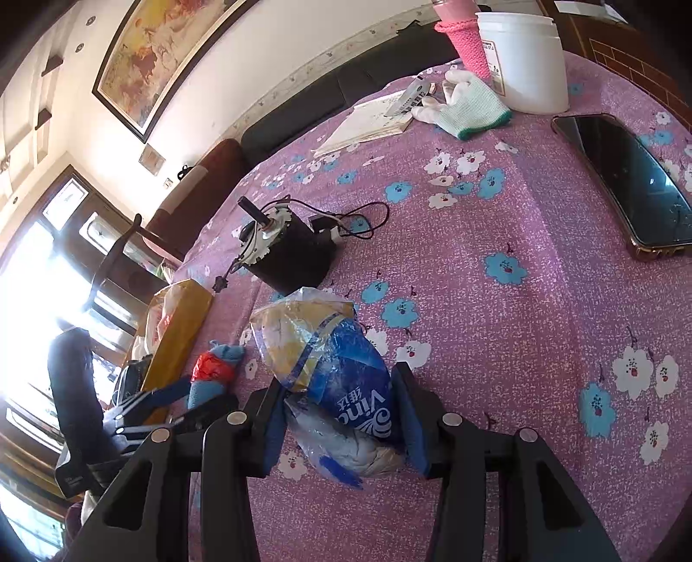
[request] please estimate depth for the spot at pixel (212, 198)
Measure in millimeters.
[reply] 1449
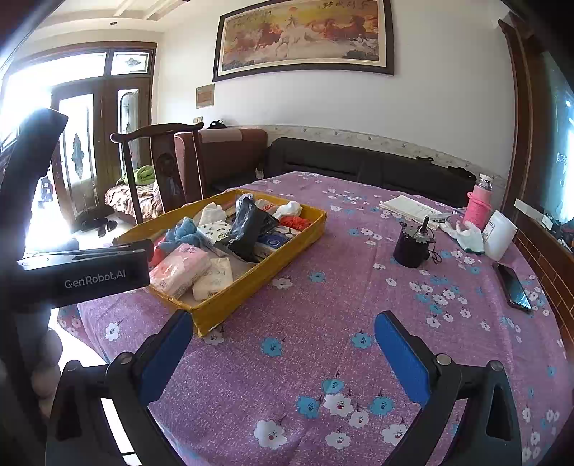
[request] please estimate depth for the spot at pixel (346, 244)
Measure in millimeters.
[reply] 386
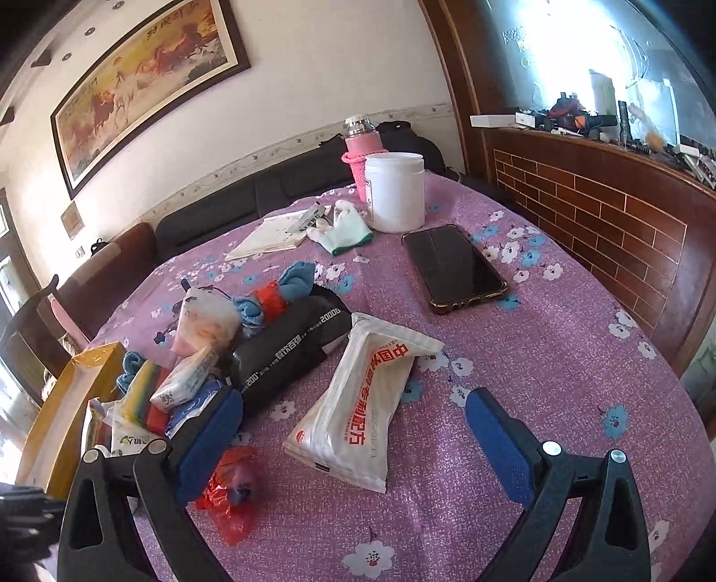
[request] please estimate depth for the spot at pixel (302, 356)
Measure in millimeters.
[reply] 209
